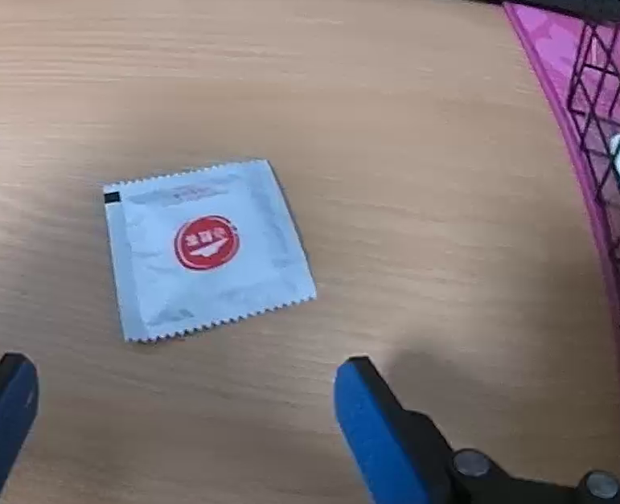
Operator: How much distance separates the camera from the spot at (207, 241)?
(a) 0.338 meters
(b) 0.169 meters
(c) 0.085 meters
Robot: b
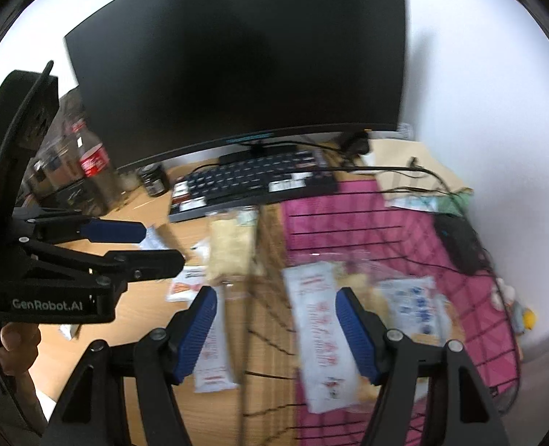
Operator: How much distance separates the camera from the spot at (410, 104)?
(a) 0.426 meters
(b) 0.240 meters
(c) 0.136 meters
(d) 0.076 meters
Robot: a
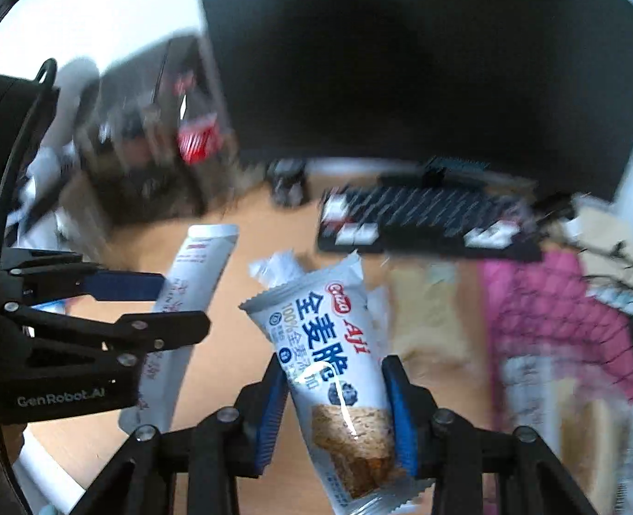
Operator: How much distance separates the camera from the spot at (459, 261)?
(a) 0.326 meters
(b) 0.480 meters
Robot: a
